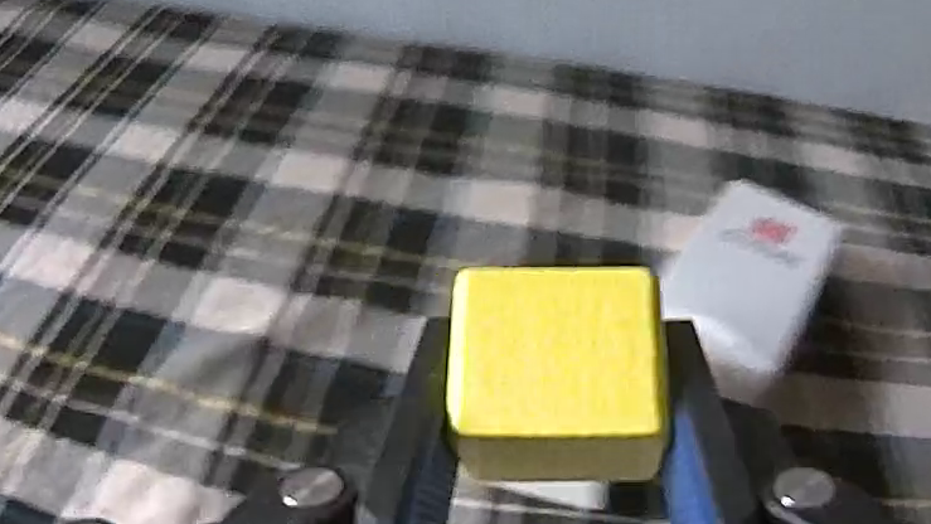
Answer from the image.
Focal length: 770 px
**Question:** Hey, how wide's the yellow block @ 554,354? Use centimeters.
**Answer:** About 2.8 cm.

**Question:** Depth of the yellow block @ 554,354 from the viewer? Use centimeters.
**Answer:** About 9.8 cm.

